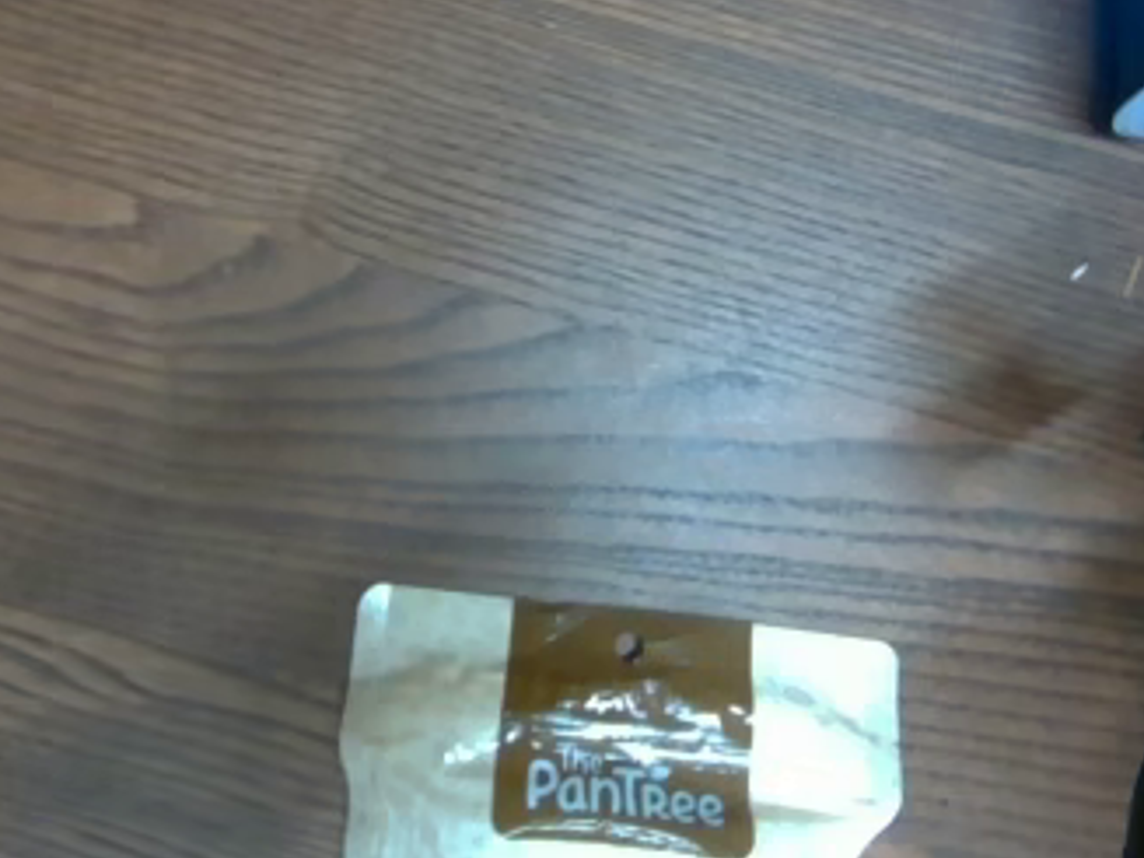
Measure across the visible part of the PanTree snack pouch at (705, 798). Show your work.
Actual size ≈ 15.5 cm
Endpoints: (351, 798), (900, 798)
Size in the image = 900 − 351 = 549 px
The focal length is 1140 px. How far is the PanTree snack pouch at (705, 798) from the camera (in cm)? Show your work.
Distance = focal length × actual size / size in the image = 1140 × 15.5 / 549 = 32.2 cm
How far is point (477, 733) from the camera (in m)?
0.313
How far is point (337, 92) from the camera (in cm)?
33.6
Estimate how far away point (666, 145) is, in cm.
33.8
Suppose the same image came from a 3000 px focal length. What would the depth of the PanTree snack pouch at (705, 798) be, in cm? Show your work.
Distance = focal length × actual size / size in the image = 3000 × 15.5 / 549 = 84.7 cm
